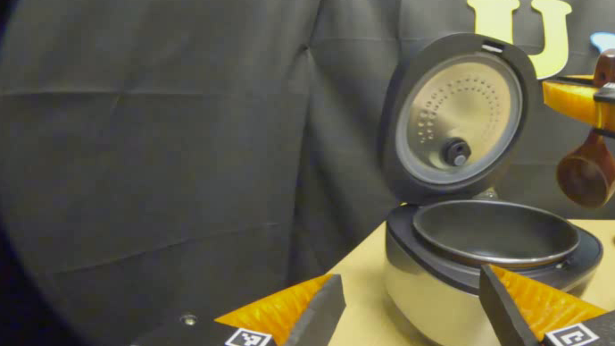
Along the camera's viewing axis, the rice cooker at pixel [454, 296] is 8.4 inches out.
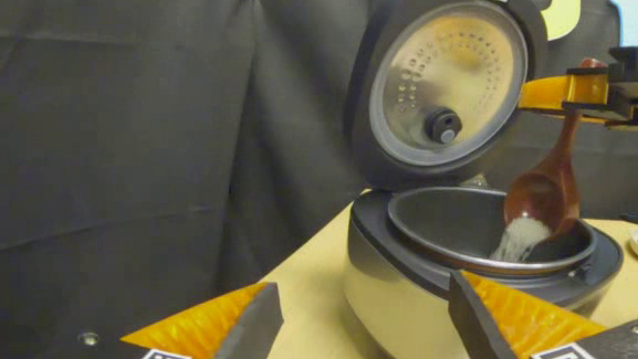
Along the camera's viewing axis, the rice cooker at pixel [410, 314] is 10.0 inches out.
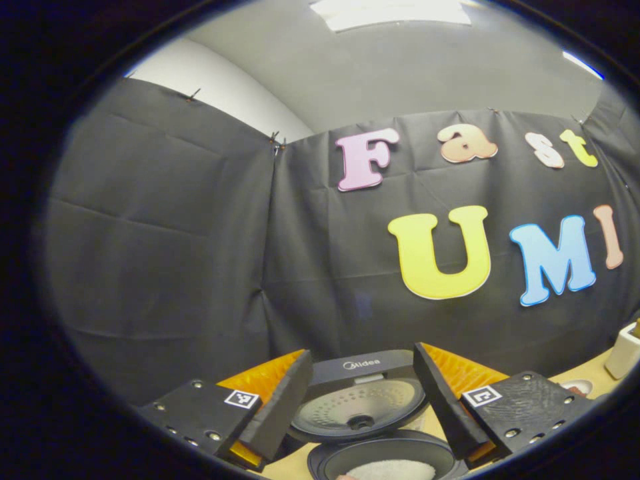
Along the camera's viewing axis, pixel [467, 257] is 22.4 inches out.
